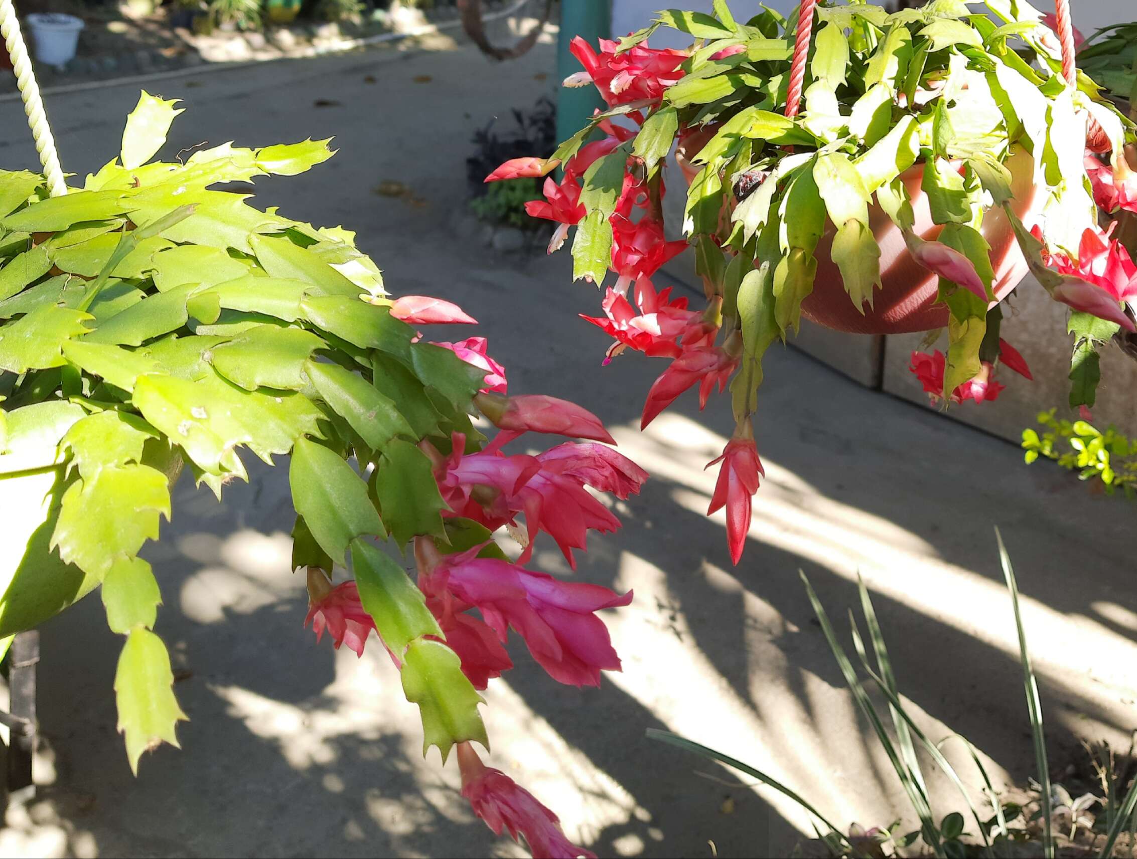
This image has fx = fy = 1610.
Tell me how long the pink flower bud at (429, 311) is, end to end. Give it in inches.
At full length, the pink flower bud at (429, 311) measures close to 1.4in.
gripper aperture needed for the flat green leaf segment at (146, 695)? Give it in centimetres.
A grasp on the flat green leaf segment at (146, 695) requires a jaw opening of about 1.9cm.
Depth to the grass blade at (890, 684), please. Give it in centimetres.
The grass blade at (890, 684) lies at roughly 121.3cm from the camera.
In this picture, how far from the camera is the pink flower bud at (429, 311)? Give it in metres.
Looking through the camera, the pink flower bud at (429, 311) is about 0.681m away.
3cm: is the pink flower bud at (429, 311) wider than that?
no
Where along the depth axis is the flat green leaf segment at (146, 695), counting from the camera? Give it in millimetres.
Along the camera's viewing axis, the flat green leaf segment at (146, 695) is 519mm out.
